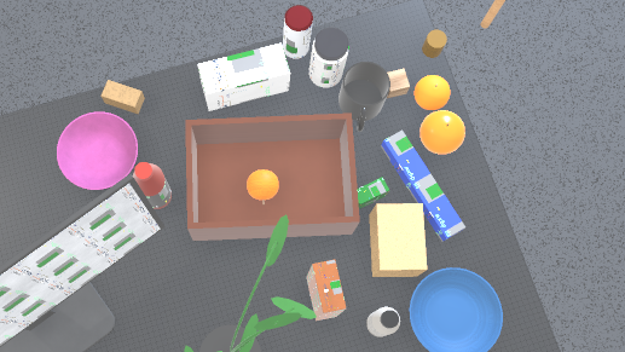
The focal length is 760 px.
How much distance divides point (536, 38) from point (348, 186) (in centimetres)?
147.2

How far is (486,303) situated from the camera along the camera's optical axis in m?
1.421

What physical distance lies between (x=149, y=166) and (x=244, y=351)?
34.7cm

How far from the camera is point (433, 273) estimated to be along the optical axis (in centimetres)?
140.9

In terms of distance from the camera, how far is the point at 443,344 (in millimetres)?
1402

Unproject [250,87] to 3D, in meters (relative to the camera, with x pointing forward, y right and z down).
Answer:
(1.442, -0.117, -0.167)

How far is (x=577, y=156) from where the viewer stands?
2508mm

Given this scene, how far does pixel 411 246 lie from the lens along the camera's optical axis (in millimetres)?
1357

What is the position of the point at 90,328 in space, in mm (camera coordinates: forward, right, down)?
(1366, -406, 279)

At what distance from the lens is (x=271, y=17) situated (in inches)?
101.07

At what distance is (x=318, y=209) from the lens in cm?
145.8

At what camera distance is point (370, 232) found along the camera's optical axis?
1.450 meters

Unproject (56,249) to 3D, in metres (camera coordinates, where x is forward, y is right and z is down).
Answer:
(1.042, -0.358, 0.103)

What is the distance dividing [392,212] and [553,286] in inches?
47.74

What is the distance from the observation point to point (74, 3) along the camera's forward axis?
2537mm
